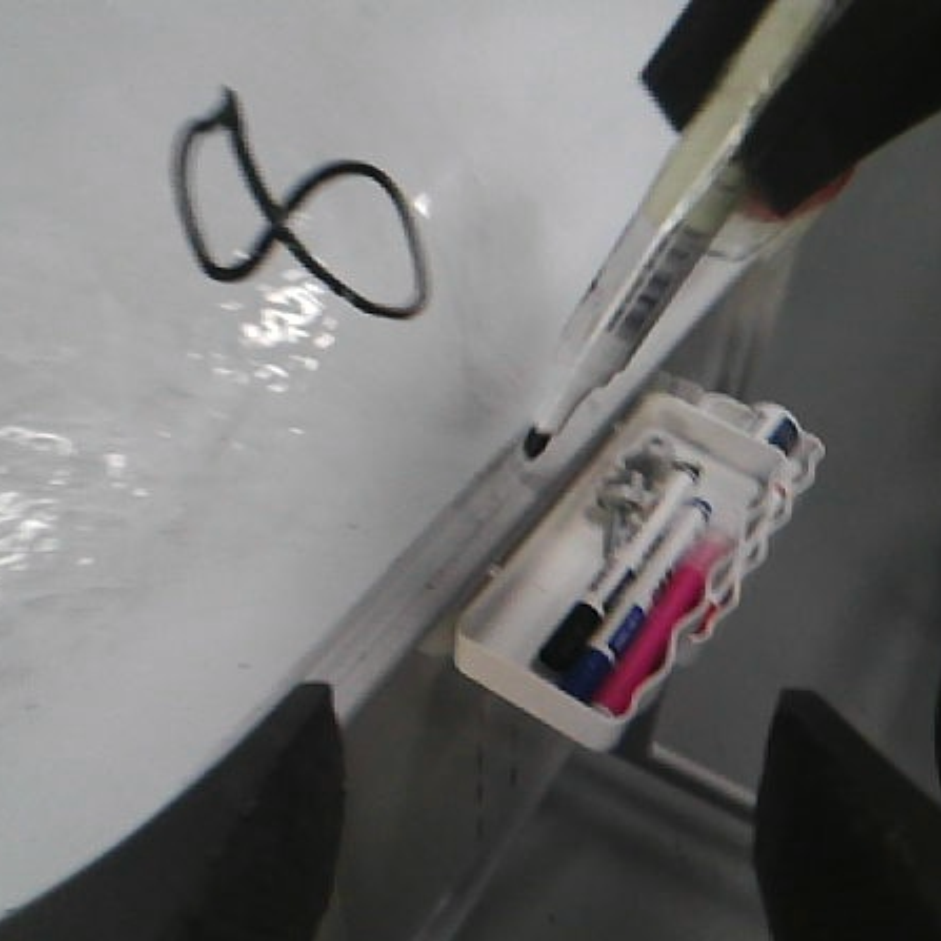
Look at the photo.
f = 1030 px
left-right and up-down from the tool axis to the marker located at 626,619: right by 3.5 cm; down by 16.0 cm
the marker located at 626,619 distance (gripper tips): 35.9 cm
